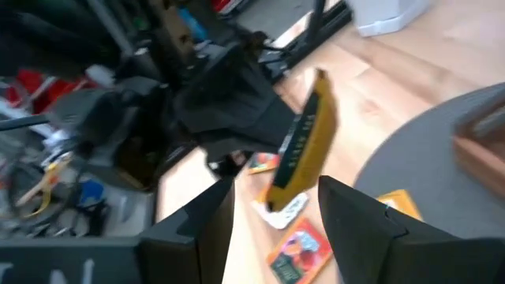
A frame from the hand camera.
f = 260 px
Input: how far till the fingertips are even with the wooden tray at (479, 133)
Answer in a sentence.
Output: Depth-wise, along the approach, the wooden tray lies in front of the fingers by 12.1 cm.
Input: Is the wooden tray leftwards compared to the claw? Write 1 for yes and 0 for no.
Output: 0
